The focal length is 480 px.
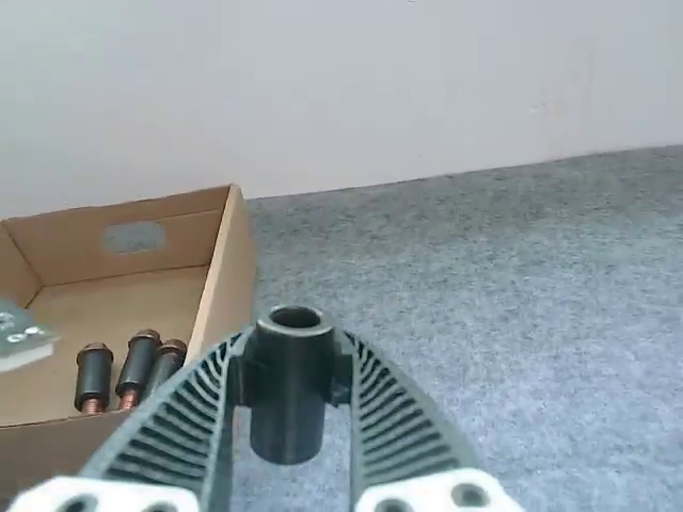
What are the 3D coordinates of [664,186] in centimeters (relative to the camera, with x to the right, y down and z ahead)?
(26.4, -5.9, 40.6)

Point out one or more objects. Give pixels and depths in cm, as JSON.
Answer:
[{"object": "upright black sleeve", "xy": [291, 417], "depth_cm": 12.2}, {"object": "pale wall", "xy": [342, 85], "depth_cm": 41.4}]

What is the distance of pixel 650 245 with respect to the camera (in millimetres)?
343

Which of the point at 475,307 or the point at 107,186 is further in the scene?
the point at 107,186

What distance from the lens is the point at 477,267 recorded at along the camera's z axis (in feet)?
1.15

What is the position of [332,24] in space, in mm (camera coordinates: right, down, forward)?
(-14, -186, 385)

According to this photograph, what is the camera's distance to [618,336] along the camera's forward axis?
27.9cm

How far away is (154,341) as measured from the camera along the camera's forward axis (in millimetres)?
302

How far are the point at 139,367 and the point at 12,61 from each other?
0.29 meters

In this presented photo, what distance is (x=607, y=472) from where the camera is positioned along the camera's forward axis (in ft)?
0.71

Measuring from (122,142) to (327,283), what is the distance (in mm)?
240

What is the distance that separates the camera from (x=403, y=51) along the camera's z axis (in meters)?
0.40

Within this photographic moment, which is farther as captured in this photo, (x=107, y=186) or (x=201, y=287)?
(x=107, y=186)

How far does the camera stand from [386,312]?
32.5cm

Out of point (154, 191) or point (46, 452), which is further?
point (154, 191)

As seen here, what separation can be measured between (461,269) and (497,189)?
128 millimetres

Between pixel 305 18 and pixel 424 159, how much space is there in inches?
6.30

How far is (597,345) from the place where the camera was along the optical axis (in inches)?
10.86
